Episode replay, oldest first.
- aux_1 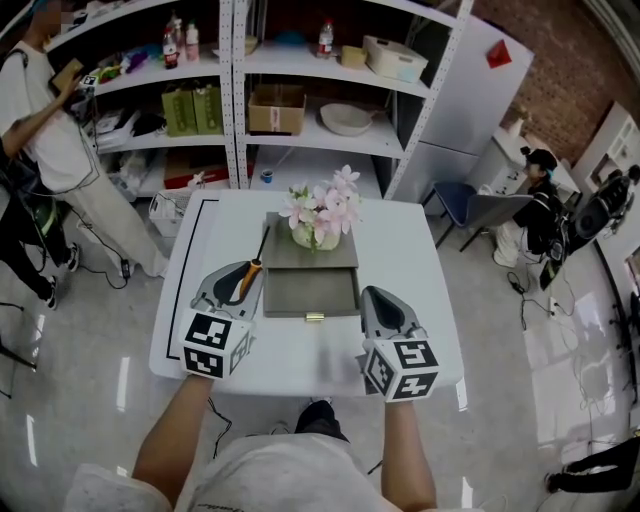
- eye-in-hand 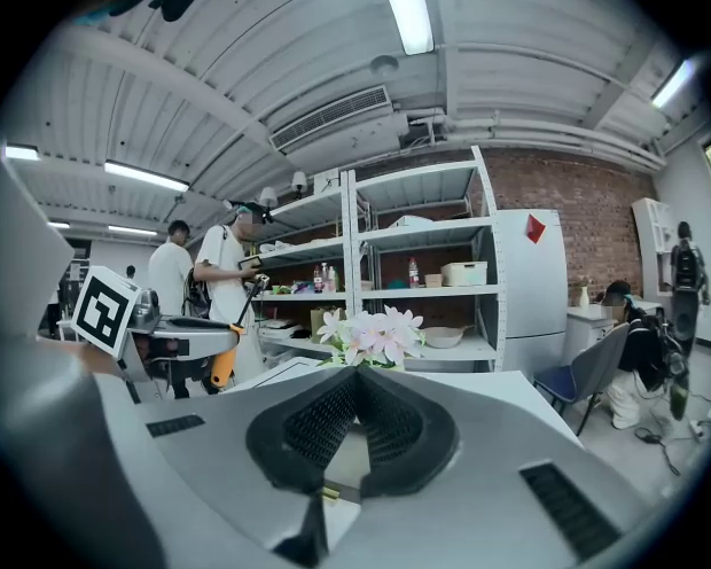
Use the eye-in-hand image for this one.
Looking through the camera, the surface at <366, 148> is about 5 feet away.
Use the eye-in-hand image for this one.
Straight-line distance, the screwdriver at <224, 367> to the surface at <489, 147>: 9 feet.
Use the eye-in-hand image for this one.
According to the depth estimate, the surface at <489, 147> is 4 feet from the camera.
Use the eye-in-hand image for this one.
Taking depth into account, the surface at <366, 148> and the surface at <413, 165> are 2 feet apart.
